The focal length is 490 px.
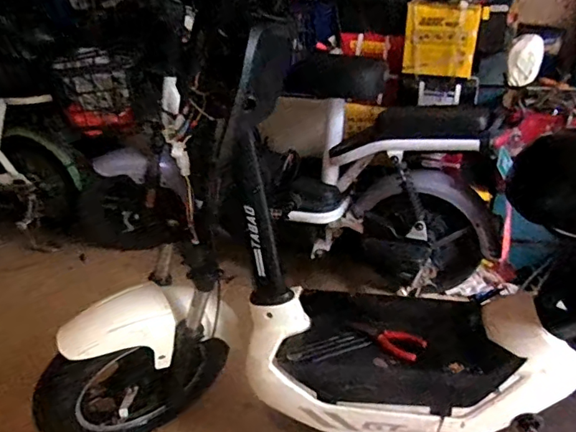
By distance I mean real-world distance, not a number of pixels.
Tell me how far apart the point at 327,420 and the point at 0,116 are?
153.3cm

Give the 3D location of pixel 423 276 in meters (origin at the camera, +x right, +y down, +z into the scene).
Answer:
(0.406, 0.180, 1.427)

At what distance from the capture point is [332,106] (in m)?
1.39

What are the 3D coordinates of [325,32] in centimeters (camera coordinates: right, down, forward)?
(11.9, -54.8, 152.5)

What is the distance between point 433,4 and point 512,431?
43.57 inches

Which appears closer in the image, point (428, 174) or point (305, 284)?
point (428, 174)

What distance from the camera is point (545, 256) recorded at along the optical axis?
1515 millimetres

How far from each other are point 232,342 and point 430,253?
64.1 cm

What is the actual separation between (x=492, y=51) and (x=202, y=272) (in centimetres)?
112.2

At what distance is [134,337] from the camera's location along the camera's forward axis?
0.85m

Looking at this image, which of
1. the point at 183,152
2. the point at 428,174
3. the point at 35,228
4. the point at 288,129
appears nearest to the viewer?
the point at 183,152

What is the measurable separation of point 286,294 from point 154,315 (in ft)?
0.77

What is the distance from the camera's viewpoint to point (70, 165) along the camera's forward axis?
1.77 meters

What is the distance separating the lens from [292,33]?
1537 mm

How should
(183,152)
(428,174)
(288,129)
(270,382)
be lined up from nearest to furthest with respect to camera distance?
(183,152) → (270,382) → (428,174) → (288,129)

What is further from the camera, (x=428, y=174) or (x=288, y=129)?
(x=288, y=129)

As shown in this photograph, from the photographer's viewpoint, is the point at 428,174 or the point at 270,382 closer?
the point at 270,382

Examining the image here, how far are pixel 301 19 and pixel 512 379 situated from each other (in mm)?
1196

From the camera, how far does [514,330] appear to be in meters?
0.76

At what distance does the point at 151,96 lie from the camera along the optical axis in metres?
1.50

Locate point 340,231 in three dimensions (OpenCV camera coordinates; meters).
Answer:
(0.166, 0.052, 1.494)

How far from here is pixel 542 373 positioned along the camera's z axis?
28.58 inches

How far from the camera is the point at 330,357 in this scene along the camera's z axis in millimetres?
807
